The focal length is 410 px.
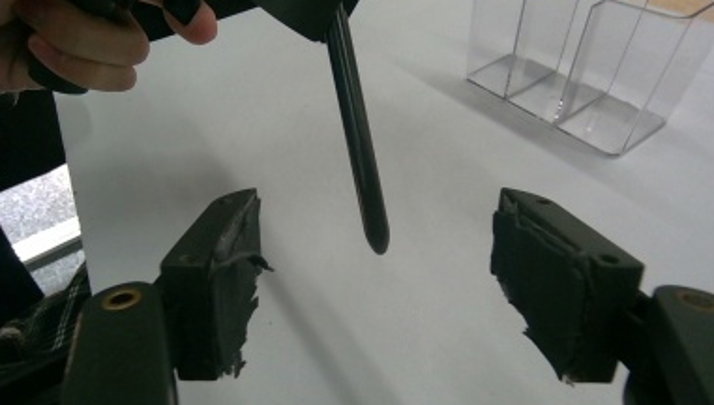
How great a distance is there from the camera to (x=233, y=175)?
0.27m

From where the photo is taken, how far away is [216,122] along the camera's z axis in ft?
1.03

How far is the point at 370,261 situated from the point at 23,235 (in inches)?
61.25

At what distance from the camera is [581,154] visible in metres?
0.26

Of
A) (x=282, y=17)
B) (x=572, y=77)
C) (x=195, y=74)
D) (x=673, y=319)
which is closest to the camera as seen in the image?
(x=673, y=319)

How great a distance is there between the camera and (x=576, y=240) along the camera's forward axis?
3.20 inches

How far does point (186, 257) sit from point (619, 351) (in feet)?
0.27

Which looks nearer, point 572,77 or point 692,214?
point 692,214

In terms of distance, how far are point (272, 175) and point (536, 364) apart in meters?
0.18

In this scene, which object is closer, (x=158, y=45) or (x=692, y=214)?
(x=692, y=214)

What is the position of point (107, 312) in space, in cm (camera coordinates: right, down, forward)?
(-4.1, 1.8, 6.6)

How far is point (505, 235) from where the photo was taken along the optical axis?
0.353 feet

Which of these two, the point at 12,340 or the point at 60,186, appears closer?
the point at 12,340

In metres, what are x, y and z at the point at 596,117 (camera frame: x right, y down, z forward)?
(0.143, -0.051, 0.247)

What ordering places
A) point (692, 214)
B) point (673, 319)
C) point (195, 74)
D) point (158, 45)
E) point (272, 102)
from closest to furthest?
1. point (673, 319)
2. point (692, 214)
3. point (272, 102)
4. point (195, 74)
5. point (158, 45)

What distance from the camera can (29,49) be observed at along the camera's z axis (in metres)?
0.17

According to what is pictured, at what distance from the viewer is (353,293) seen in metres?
0.21

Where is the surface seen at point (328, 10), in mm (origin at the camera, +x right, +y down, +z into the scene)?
(-8, -52, 110)

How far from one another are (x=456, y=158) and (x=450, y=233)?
6.2 cm

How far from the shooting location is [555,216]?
0.300 ft

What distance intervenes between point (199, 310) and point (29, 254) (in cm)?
152.7

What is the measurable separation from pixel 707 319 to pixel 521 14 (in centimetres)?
23.4

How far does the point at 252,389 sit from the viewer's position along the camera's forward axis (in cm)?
17.8
